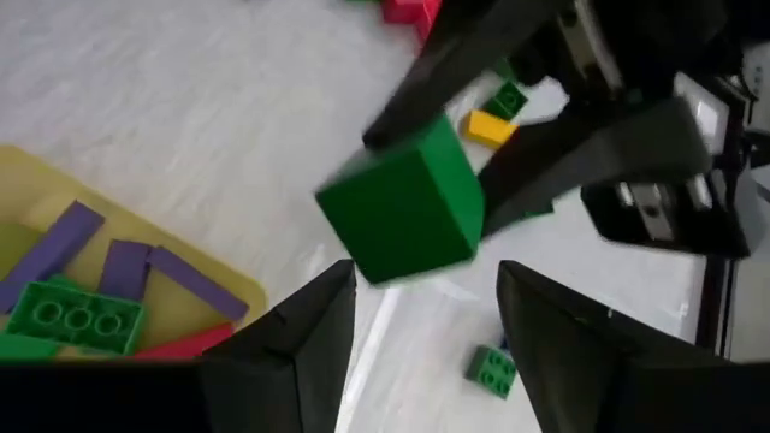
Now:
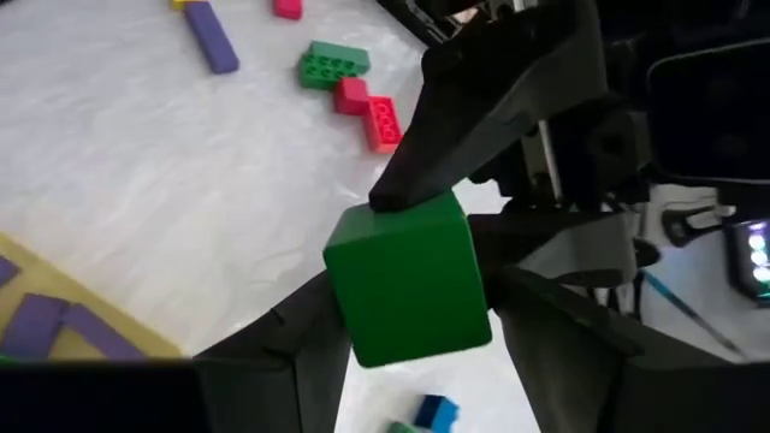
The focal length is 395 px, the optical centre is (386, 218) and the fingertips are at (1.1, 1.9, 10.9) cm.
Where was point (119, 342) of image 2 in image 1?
[202, 280]
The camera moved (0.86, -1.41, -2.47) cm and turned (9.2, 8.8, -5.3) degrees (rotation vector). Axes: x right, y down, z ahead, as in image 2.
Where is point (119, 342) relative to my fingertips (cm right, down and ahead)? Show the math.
Match in image 1: (202, 280)
Lens distortion: small, but there's too little parallax to triangulate reliably
Depth ≈ 27.1 cm
Right of the camera ≈ -18.6 cm
Down from the camera ≈ 8.6 cm
Offset = (right, down, depth) - fingertips = (-18.6, 8.6, 27.1) - (1.1, 1.9, 10.9) = (-19.7, 6.7, 16.2) cm
Is that point where the fingertips would close? no
